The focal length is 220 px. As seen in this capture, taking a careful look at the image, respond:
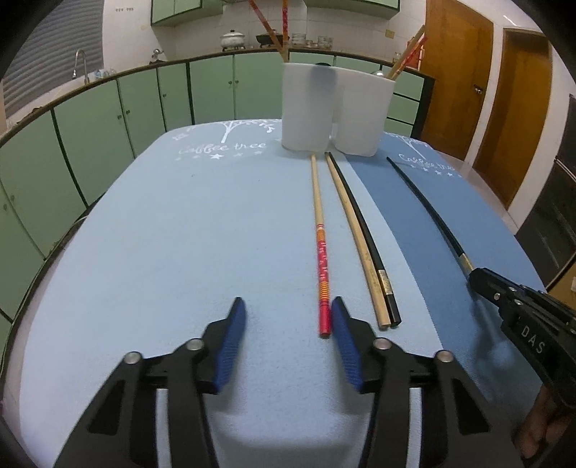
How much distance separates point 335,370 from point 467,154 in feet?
9.922

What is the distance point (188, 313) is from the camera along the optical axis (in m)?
0.120

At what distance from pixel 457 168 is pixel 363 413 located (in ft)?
8.265

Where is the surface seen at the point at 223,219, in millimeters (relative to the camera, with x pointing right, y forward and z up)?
(-55, 179, 21)

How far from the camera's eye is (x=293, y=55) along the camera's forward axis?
4.105 ft

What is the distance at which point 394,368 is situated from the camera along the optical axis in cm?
6.1

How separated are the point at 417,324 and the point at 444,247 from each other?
0.094 m

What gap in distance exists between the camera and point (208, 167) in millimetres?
243

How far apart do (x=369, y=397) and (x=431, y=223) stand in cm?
17.9

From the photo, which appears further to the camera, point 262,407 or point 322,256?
point 322,256

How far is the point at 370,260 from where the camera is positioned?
0.492ft

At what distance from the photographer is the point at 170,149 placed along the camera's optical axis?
288 millimetres

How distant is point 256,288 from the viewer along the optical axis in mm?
136

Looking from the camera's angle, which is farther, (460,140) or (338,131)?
(460,140)

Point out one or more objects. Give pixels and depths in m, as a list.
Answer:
- red-ended chopstick (321,248): 0.157 m
- light-blue mat (180,234): 0.165 m
- plain wooden chopstick (355,230): 0.171 m

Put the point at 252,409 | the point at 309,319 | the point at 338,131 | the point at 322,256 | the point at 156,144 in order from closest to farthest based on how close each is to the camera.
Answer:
the point at 252,409, the point at 309,319, the point at 322,256, the point at 338,131, the point at 156,144

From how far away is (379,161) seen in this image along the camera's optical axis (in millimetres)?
281

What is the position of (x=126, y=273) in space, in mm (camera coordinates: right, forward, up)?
(-124, 135, -22)
